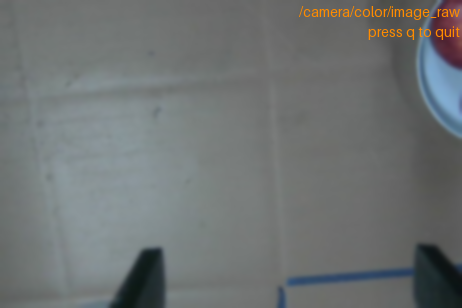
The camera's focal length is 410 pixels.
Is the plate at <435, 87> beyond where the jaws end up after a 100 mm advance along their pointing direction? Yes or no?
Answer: Yes.
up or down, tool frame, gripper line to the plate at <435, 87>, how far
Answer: Up 53 mm.
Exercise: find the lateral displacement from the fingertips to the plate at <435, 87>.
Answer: Right 170 mm.
